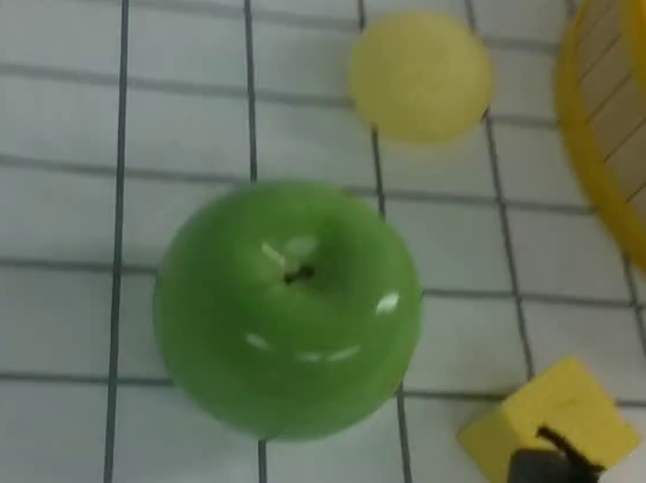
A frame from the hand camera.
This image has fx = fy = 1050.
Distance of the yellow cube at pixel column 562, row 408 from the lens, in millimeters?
325
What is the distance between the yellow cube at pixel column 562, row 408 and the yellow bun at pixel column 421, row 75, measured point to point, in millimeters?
130
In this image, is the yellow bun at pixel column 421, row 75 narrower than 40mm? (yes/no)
no
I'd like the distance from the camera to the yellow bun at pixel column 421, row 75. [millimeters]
380
